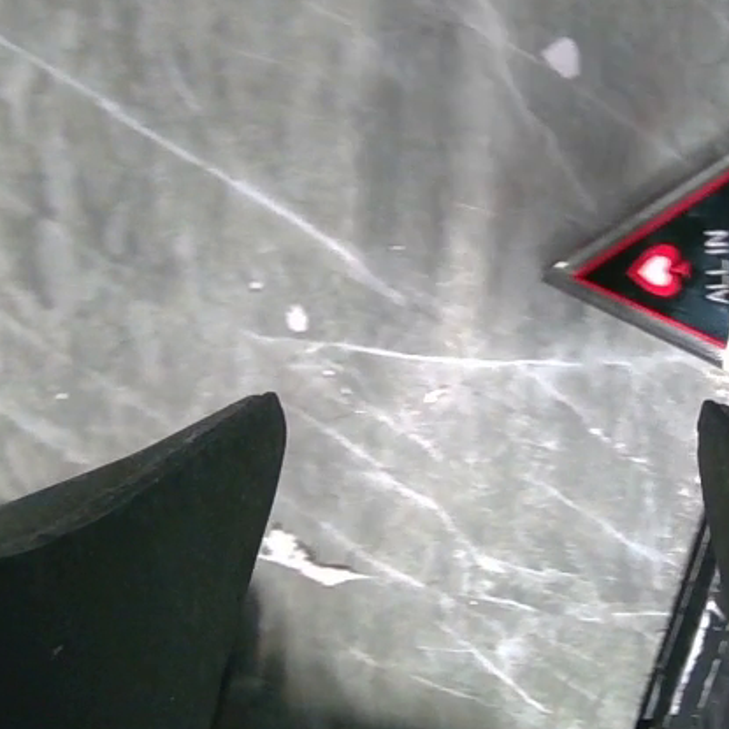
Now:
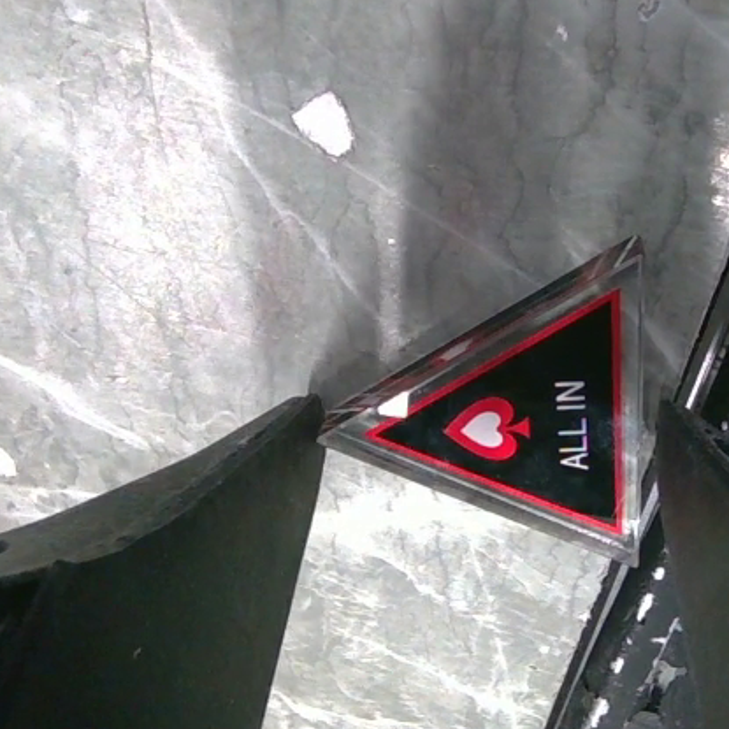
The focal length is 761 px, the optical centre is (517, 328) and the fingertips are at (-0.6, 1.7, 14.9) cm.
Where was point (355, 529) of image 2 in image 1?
[548, 374]
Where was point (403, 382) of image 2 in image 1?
[599, 238]
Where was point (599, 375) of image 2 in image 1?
out of view
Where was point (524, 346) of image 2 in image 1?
[686, 205]
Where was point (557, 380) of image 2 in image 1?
[707, 230]
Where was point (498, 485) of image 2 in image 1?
[662, 318]
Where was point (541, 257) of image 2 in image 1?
[696, 148]
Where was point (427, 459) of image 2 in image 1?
[613, 296]
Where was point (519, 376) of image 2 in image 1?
[681, 228]
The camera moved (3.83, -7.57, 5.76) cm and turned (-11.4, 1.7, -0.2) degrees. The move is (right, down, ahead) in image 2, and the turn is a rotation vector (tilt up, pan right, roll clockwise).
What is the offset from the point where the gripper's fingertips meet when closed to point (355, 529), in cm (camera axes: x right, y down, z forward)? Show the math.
In image 1: (548, 374)
Lens distortion: small
With the camera's turn undone = (548, 374) rotated by (11.4, -1.7, 0.2) degrees = (526, 222)
Shift in y = 222 - 529 = -307 px
Pixels from centre = 222 - 328 = -106 px
Depth = (focal length * move down - pixels from centre * move ahead) / shift = (761 * (-7.57) - (-106) * 5.76) / (-307) = (-5760.77 - (-610.56)) / (-307) = -5150.21 / (-307) = 16.8 cm
Right of the camera = (x - centre x) * depth / focal length = (355 - 517) * 16.8 / 761 = -3.6 cm
Down from the camera = (y - centre y) * depth / focal length = (529 - 328) * 16.8 / 761 = 4.4 cm
Offset = (right, down, depth) - fingertips = (-3.6, 4.4, 16.8) - (-0.6, 1.7, 14.9) = (-3.0, 2.7, 1.9) cm
Would the fingertips close on that exact spot? no
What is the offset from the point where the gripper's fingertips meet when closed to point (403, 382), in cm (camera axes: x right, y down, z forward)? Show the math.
In image 1: (599, 238)
Lens distortion: small
With the camera's turn undone = (599, 238) rotated by (11.4, -1.7, 0.2) degrees = (580, 79)
Shift in y = 79 - 382 = -303 px
Pixels from centre = 79 - 328 = -249 px
Depth = (focal length * move down - pixels from centre * move ahead) / shift = (761 * (-7.57) - (-249) * 5.76) / (-303) = (-5760.77 - (-1434.24)) / (-303) = -4326.53 / (-303) = 14.3 cm
Right of the camera = (x - centre x) * depth / focal length = (403 - 517) * 14.3 / 761 = -2.1 cm
Down from the camera = (y - centre y) * depth / focal length = (382 - 328) * 14.3 / 761 = 1.0 cm
Offset = (right, down, depth) - fingertips = (-2.1, 1.0, 14.3) - (-0.6, 1.7, 14.9) = (-1.5, -0.7, -0.6) cm
Would the fingertips close on that exact spot? yes
